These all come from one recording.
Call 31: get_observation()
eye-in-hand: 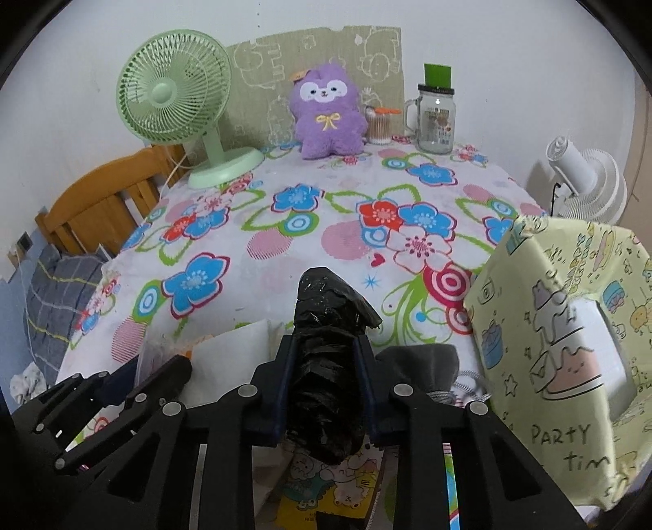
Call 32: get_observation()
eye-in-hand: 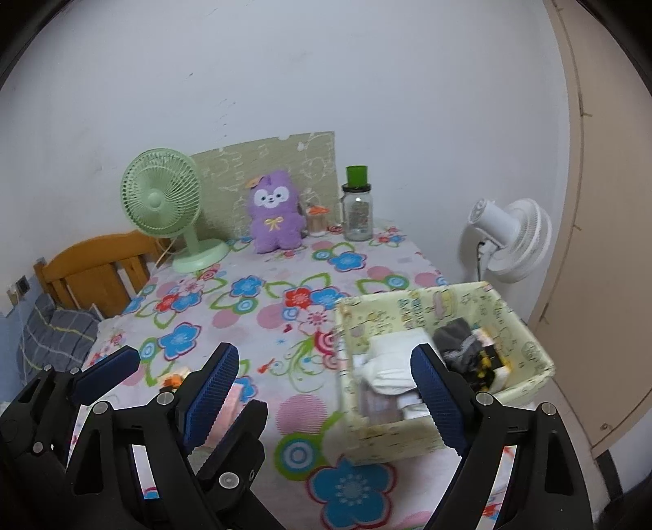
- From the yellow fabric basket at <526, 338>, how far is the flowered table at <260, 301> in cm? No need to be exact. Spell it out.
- Forty-one centimetres.
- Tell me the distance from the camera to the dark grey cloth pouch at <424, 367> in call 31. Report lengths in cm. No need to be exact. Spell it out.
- Thirteen centimetres.
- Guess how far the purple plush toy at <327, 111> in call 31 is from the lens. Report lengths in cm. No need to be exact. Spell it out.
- Thirty-eight centimetres.
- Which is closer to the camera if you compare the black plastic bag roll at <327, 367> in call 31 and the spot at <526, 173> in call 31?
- The black plastic bag roll at <327, 367> in call 31.
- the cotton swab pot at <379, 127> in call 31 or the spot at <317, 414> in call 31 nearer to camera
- The spot at <317, 414> in call 31.
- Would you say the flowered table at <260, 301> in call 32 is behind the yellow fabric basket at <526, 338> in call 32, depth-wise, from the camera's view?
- Yes.
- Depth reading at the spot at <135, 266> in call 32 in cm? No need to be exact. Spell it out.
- Seventy-one centimetres.
